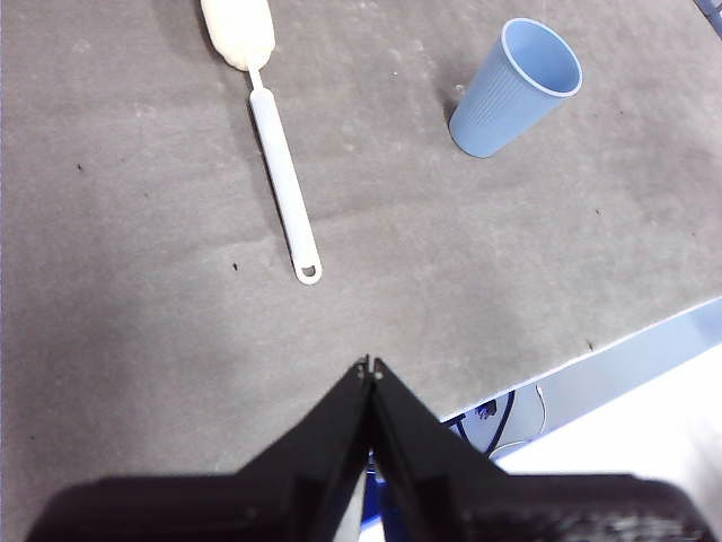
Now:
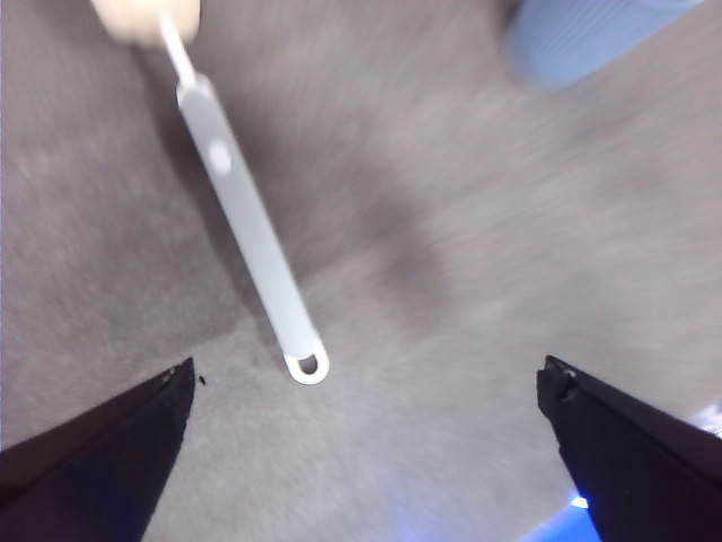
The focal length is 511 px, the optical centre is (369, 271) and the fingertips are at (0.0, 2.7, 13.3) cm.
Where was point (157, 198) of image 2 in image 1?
[222, 153]
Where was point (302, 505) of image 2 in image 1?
[293, 359]
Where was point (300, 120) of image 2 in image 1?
[319, 133]
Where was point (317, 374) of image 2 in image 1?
[314, 278]
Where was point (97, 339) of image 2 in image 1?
[168, 224]
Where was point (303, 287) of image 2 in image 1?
[309, 227]
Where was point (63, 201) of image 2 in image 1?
[159, 140]
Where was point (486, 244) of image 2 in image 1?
[426, 231]
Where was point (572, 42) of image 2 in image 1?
[489, 120]
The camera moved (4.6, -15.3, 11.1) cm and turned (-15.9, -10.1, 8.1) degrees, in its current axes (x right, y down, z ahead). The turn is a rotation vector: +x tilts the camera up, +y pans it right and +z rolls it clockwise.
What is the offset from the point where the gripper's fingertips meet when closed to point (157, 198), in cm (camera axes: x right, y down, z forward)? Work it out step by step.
Same point in image 1: (222, 153)
Lens distortion: small
Without the rotation = (222, 153) rotated by (15.9, 10.1, -8.1) degrees = (280, 15)
Shift in y = 15 - 198 = -183 px
Pixels from centre = 15 - 271 = -256 px
Depth = (focal length × move down - pixels from centre × move ahead) / shift = (511 × (-15.3) - (-256) × 11.1) / (-183) = (-7818.3 - (-2841.6)) / (-183) = -4976.7 / (-183) = 27.2 cm
Right of the camera = (x - centre x) × depth / focal length = (157 - 369) × 27.2 / 511 = -11.3 cm
Down from the camera = (y - centre y) × depth / focal length = (198 - 271) × 27.2 / 511 = -3.9 cm
Offset = (right, down, depth) - fingertips = (-11.3, -3.9, 27.2) - (0.0, 2.7, 13.3) = (-11.3, -6.6, 13.9) cm
Is that point where the fingertips would close? no
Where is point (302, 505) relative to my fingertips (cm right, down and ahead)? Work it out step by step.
Same point in image 1: (293, 359)
Lens distortion: small
Without the rotation = (293, 359) rotated by (15.9, 10.1, -8.1) degrees = (387, 219)
Shift in y = 219 - 505 = -286 px
Pixels from centre = 219 - 271 = -52 px
Depth = (focal length × move down - pixels from centre × move ahead) / shift = (511 × (-15.3) - (-52) × 11.1) / (-286) = (-7818.3 - (-577.2)) / (-286) = -7241.1 / (-286) = 25.3 cm
Right of the camera = (x - centre x) × depth / focal length = (302 - 369) × 25.3 / 511 = -3.3 cm
Down from the camera = (y - centre y) × depth / focal length = (505 - 271) × 25.3 / 511 = 11.6 cm
Offset = (right, down, depth) - fingertips = (-3.3, 11.6, 25.3) - (0.0, 2.7, 13.3) = (-3.3, 8.9, 12.0) cm
Is that point where the fingertips would close? no
